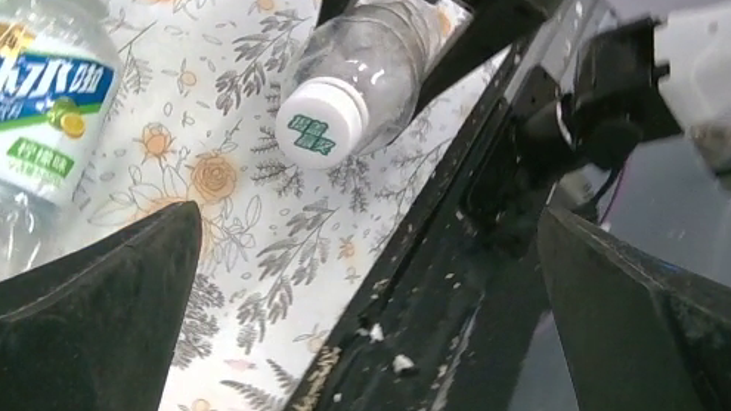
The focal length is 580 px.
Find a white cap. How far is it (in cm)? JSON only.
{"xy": [322, 120], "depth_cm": 20.2}
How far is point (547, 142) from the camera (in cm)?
46.1
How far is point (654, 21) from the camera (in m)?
0.403
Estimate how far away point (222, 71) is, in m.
0.371
